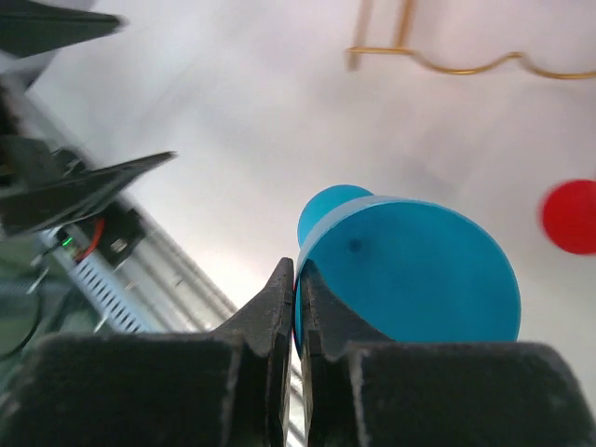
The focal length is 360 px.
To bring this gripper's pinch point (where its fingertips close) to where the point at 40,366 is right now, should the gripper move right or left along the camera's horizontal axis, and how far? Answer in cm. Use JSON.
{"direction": "left", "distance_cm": 2.2}

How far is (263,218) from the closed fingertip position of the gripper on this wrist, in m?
0.296

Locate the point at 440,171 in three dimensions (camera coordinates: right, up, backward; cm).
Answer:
(15.2, 5.6, -39.7)

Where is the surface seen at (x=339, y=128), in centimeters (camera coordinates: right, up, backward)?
(4.6, 11.2, -43.4)

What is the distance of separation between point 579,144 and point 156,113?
512mm

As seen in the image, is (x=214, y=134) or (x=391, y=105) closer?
(x=391, y=105)

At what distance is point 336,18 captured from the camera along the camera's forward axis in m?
0.458

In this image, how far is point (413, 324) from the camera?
165mm

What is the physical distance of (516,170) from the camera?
37.7cm

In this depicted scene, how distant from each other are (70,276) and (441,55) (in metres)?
0.562

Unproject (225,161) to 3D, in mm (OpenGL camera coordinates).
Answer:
(-97, 79, -467)

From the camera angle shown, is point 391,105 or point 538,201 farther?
point 391,105

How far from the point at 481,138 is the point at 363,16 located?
0.693ft

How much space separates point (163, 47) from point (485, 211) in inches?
19.05

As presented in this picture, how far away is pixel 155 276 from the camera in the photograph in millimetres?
468

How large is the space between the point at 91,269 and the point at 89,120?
0.735 feet

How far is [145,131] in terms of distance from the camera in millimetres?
508

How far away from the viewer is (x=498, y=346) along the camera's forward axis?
3.4 centimetres

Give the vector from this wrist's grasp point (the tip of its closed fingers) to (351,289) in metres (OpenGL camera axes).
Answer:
(0.026, -0.015, -0.027)

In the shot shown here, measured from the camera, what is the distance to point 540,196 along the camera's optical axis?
36.7 cm

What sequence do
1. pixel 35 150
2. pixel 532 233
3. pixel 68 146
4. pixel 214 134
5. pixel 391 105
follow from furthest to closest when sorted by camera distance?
pixel 68 146 > pixel 214 134 > pixel 391 105 > pixel 532 233 > pixel 35 150

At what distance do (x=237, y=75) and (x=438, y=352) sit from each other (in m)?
0.506

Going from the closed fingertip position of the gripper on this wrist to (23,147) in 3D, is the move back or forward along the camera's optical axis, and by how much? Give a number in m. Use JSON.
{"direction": "forward", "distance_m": 0.076}

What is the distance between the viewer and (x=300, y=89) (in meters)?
0.456

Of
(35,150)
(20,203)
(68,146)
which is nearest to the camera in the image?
(20,203)

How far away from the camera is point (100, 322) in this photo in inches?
18.88

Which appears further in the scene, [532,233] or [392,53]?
[392,53]
